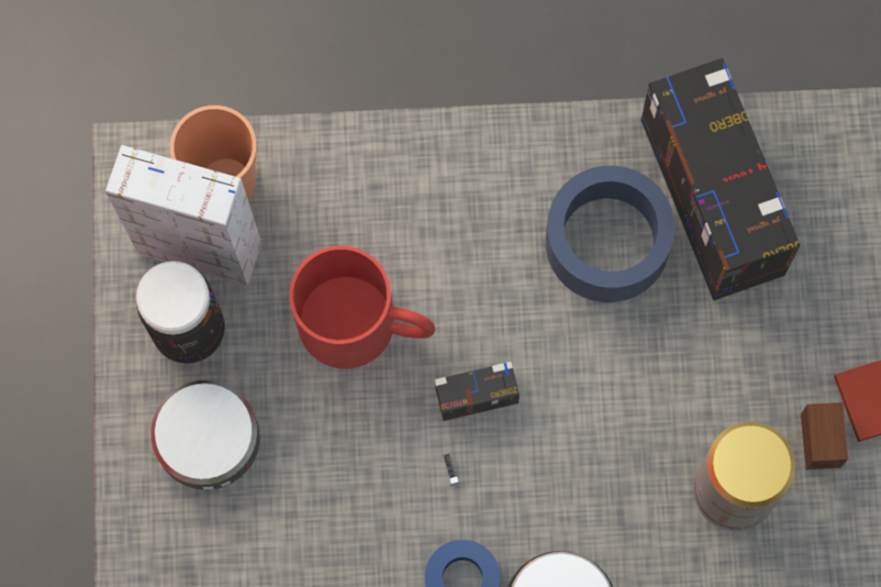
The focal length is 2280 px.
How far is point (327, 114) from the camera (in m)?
1.918
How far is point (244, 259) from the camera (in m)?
1.831
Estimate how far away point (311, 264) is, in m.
1.808
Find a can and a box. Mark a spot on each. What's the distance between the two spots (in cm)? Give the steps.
Can: at (205, 435), depth ≈ 181.4 cm
Box: at (477, 391), depth ≈ 182.0 cm
Gap in the image plane ≈ 22.0 cm
Depth gap = 182.0 - 181.4 = 0.6 cm
Distance = √(gap in the image plane² + depth gap²) = √(22.0² + 0.6²) = 22.0 cm
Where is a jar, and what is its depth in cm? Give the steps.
Pixel: (180, 312)
Edge pixels: (145, 329), (214, 295)
Size in the image = √((214 - 145)² + (329 - 295)²) = 77 px
Real size ≈ 6.0 cm
Distance from the camera = focal length · real size / size in the image = 2280 · 6.0 / 77 = 177.7 cm
